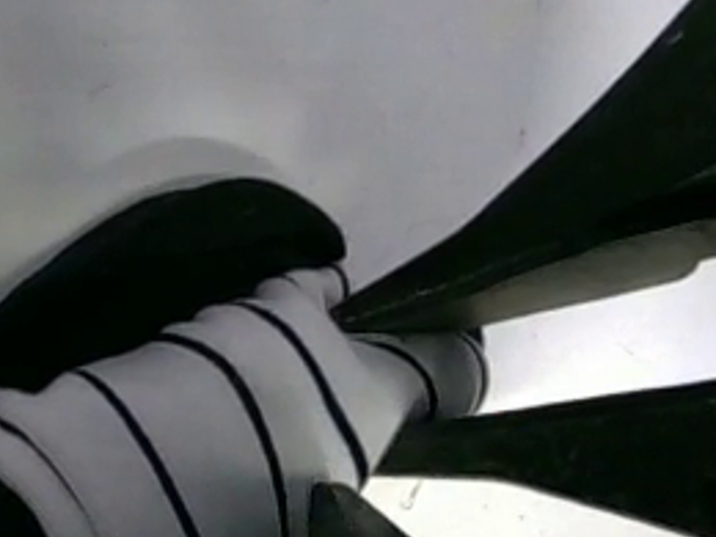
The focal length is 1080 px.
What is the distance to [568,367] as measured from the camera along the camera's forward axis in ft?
0.883

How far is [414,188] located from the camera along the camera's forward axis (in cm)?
20.9

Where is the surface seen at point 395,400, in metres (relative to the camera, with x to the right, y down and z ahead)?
(0.005, 0.019, 0.160)

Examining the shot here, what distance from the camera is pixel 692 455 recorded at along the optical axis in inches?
4.64

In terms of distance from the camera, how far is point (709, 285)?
0.312 metres

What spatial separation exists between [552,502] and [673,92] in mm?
180

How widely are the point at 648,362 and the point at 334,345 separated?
162 millimetres

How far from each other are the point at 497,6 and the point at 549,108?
30 mm

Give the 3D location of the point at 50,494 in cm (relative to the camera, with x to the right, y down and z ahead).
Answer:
(-3.7, 2.7, 12.4)

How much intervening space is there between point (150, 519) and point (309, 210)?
0.224 feet

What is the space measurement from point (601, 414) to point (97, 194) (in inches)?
2.98

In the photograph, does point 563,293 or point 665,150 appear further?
point 563,293

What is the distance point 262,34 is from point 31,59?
0.138 feet

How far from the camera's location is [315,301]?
0.168 meters

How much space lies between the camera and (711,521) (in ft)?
0.382

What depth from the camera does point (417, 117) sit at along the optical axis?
204 mm

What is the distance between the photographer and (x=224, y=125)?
171 millimetres

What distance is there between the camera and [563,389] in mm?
270

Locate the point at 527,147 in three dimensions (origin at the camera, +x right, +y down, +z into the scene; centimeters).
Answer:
(3.3, -2.4, 23.3)
